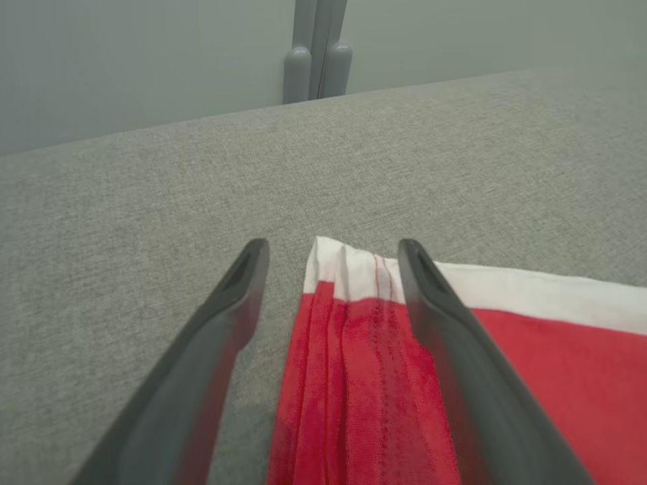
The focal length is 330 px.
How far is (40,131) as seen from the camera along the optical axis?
0.380 m

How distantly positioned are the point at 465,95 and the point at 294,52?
284 mm

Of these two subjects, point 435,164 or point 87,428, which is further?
point 435,164

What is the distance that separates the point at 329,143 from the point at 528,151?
133mm

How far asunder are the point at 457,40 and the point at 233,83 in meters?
0.370

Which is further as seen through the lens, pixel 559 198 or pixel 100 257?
pixel 559 198

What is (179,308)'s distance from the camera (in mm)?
121

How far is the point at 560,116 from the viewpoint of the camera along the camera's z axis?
0.248 metres

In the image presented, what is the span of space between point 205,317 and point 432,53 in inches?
23.51

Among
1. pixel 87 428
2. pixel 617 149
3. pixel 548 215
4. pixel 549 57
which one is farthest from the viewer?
pixel 549 57

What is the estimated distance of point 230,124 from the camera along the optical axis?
0.612 feet

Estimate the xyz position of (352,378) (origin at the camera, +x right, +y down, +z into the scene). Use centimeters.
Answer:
(1.0, 4.5, 11.0)

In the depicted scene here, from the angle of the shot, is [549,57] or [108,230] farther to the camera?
[549,57]

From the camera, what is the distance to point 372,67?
512 mm

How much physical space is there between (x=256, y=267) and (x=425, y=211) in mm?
106

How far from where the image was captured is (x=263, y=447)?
102mm

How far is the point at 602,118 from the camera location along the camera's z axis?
0.258 meters

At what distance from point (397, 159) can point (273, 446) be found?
0.151m

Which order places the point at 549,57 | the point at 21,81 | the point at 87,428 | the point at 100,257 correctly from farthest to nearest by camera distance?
the point at 549,57 > the point at 21,81 > the point at 100,257 > the point at 87,428

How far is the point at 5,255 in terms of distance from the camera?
0.122 meters

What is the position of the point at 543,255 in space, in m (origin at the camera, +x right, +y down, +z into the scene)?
(0.109, 0.006, 0.163)

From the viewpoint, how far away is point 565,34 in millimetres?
595

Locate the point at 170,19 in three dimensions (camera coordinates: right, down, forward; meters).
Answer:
(-0.166, -0.243, 0.342)
